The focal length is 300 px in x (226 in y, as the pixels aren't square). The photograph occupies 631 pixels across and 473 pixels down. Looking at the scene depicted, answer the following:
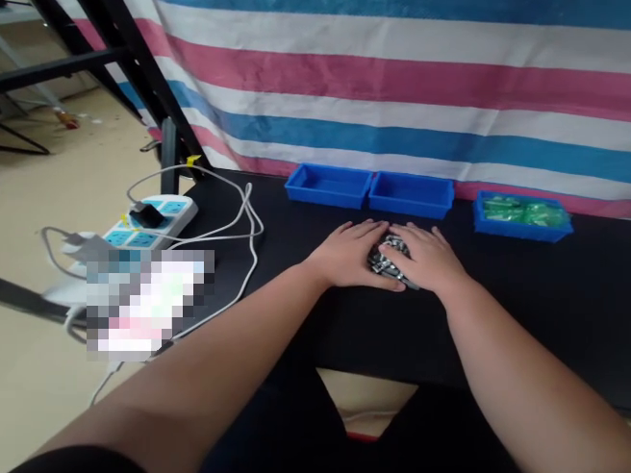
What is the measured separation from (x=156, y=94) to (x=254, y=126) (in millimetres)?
158

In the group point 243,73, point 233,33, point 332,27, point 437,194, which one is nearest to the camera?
point 332,27

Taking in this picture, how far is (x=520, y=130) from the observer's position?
1.234 ft

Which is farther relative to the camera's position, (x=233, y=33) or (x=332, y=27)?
(x=233, y=33)

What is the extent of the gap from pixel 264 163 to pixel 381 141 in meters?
0.271

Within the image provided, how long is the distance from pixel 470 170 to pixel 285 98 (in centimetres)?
35.2

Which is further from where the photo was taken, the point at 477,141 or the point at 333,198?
the point at 333,198

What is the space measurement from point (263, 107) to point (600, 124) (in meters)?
0.503

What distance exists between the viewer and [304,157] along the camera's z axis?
565 millimetres

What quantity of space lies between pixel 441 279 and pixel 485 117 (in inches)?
12.35

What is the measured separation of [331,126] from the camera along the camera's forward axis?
0.473m

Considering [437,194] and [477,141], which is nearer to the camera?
[477,141]

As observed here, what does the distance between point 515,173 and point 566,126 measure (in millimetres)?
131

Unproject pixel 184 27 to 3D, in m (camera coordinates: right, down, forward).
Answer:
(-0.174, -0.362, 0.378)

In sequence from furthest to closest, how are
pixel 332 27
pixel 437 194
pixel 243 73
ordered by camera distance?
pixel 437 194 > pixel 243 73 > pixel 332 27

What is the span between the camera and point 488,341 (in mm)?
322

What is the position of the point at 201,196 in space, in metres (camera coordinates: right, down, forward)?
(-0.214, -0.105, 0.618)

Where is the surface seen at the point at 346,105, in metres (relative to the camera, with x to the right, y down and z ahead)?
(0.045, -0.257, 0.416)

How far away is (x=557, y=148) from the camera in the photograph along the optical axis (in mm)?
388

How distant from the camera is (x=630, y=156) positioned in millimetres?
364

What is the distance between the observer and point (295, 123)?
0.490m

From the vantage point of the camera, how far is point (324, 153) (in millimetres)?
538

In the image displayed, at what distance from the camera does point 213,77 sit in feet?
1.442
